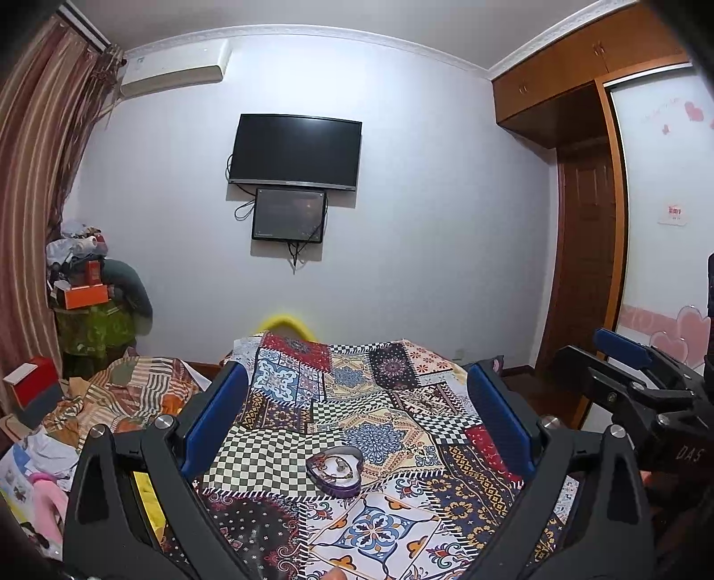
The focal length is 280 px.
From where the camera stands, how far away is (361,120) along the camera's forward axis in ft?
4.826

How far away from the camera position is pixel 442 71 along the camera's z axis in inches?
58.81

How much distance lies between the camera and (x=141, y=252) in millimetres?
1317

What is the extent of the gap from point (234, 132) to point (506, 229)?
1.957 meters

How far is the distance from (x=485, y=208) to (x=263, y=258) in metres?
1.508

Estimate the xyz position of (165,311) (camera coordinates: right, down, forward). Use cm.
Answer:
(-120.8, 14.9, 141.3)

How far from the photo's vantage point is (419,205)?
163.1cm

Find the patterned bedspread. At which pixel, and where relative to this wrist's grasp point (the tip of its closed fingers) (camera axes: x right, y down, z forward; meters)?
(379, 402), offset (0.055, 0.253, 0.515)

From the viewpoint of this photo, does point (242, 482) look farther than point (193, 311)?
No

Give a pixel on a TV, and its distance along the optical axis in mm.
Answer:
(295, 152), 1367 mm

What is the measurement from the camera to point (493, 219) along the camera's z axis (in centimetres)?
175.4

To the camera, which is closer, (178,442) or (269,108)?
(178,442)

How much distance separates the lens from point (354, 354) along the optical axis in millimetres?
1017

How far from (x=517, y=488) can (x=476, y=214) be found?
1.733m

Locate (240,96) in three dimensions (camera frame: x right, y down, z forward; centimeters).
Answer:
(-73.5, -119.4, 128.9)

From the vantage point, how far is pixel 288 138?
134.4 cm

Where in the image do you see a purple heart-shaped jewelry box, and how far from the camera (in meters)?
(336,472), 0.389 meters

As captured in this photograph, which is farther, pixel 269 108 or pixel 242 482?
pixel 269 108

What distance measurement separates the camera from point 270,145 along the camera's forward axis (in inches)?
52.39

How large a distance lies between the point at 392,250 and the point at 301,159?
757 millimetres
